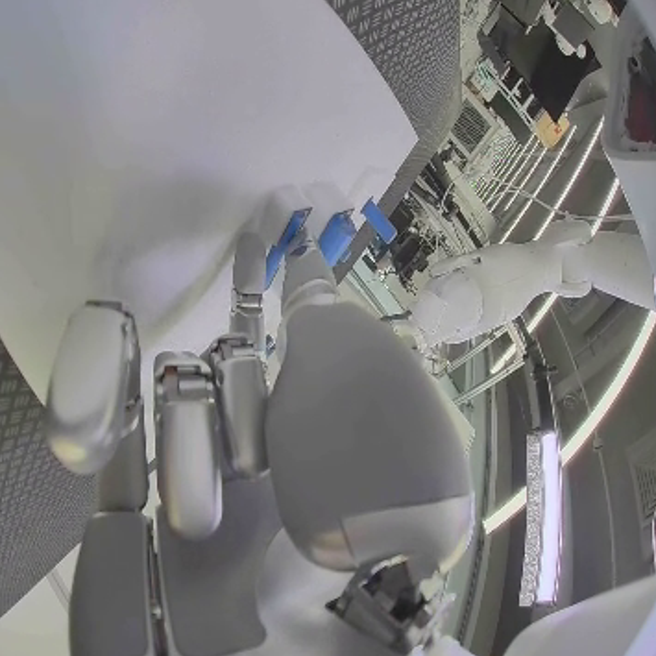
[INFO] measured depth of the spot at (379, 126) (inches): 6.3
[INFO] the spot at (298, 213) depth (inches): 4.5
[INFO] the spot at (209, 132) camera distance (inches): 2.3
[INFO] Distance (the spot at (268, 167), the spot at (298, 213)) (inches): 1.0
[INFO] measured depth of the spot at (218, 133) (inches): 2.4
